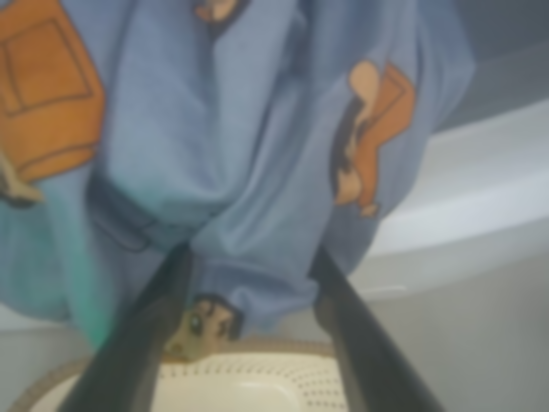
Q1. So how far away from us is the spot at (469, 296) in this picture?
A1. Estimated at 17.6 inches.

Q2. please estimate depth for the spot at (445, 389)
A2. Around 14.4 inches.

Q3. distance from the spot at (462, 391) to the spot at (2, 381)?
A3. approx 21.2 inches

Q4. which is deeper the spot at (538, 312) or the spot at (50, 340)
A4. The spot at (538, 312) is deeper.

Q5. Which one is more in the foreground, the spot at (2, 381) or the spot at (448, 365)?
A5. Closer: the spot at (2, 381)

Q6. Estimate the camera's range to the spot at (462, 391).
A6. About 14.6 inches from the camera.

